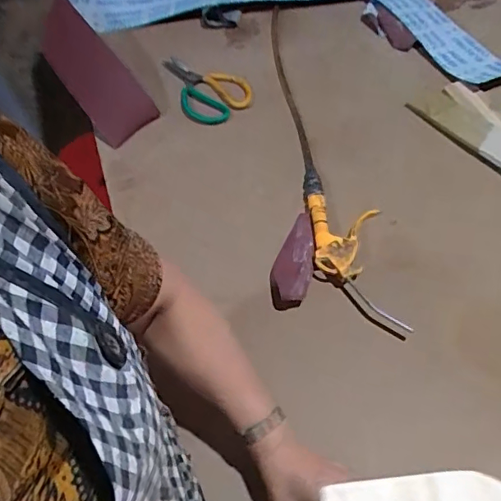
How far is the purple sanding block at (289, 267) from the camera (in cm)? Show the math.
Edges: (308, 214), (276, 309)
Actual span across the view ≈ 13.1 cm
Span in pixels = sqrt((308 - 276)^2 + (309 - 214)^2) = 100 px
Focal length ≈ 510 px
Depth = focal length * actual span / span in pixels = 510 * 13.1 / 100 = 66.8 cm
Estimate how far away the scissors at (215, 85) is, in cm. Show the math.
Edges: (163, 65), (251, 90)
Actual span across the view ≈ 15.1 cm
Span in pixels = sqrt((251 - 163)^2 + (90 - 65)^2) = 91 px
Depth = focal length * actual span / span in pixels = 510 * 15.1 / 91 = 84.6 cm
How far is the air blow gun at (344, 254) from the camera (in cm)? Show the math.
Edges: (307, 169), (413, 331)
Actual span across the view ≈ 26.0 cm
Span in pixels = sqrt((413 - 307)^2 + (331 - 169)^2) = 194 px
Depth = focal length * actual span / span in pixels = 510 * 26.0 / 194 = 68.4 cm
